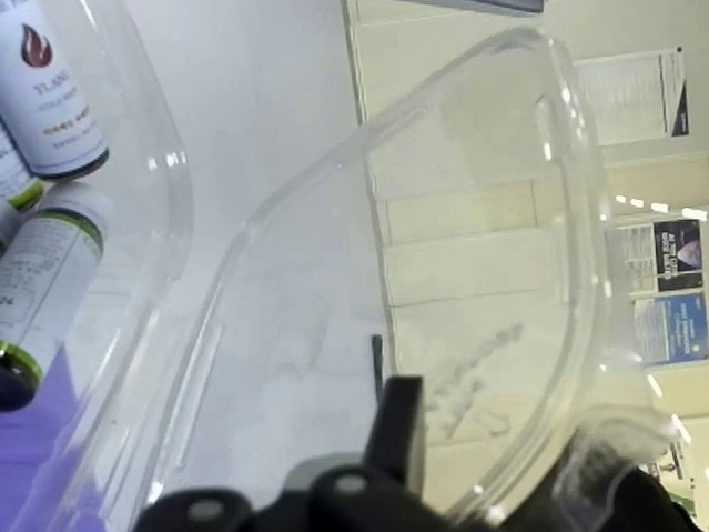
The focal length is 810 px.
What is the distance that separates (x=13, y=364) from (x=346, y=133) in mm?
717

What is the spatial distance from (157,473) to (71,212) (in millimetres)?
166

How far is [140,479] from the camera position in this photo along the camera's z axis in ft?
1.24

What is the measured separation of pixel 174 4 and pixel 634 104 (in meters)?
4.50

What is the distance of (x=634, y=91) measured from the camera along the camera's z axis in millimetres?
4572

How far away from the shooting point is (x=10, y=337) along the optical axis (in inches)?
9.08

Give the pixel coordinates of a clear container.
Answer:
(170,164)

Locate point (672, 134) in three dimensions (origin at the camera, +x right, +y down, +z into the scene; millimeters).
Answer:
(1828, -764, 4517)

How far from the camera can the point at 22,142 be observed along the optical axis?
272 millimetres

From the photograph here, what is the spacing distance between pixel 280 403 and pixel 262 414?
3.9 centimetres

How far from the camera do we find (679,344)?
469.7 cm

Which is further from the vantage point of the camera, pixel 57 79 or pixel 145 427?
pixel 145 427

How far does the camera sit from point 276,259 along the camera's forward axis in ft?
1.98

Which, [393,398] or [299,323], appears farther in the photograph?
[299,323]

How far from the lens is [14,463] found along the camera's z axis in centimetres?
22.5

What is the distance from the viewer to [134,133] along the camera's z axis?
0.30 metres

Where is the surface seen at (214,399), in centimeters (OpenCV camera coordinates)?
(-7.6, 7.4, 46.7)

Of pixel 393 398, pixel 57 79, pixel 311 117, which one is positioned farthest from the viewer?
pixel 311 117
